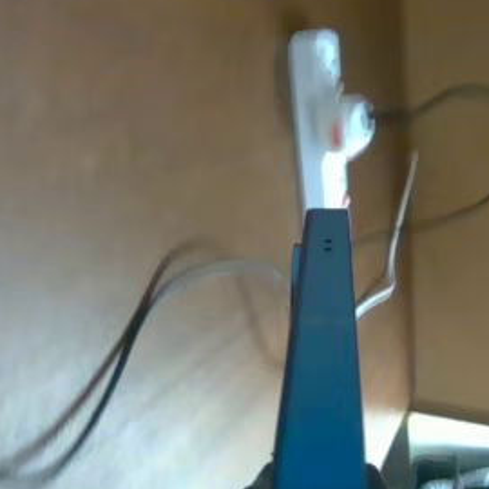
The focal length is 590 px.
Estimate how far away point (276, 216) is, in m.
0.504
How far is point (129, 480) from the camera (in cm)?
34.8
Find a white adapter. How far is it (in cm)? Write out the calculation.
Position in the image: (334, 113)
Edges: (293, 121), (369, 115)
Apparent size = √((369 - 293)² + (121 - 115)²) = 76 px
Real size ≈ 6.8 cm
Depth = focal length · real size / apparent size = 590 · 6.8 / 76 = 52.8 cm
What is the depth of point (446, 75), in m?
0.845
